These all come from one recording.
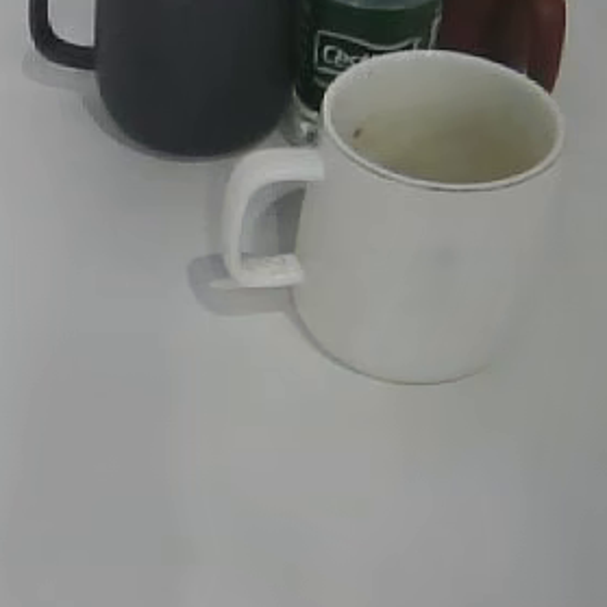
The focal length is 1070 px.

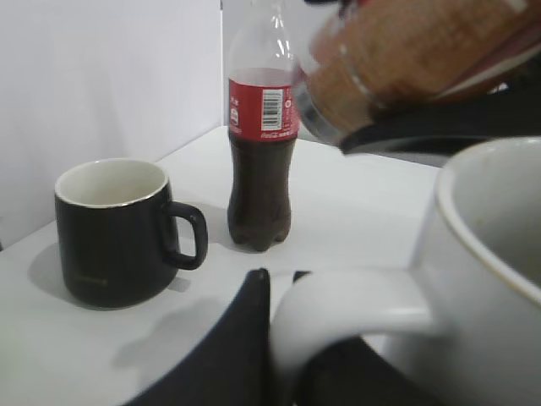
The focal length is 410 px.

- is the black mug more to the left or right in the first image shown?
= left
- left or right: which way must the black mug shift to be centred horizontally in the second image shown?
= right
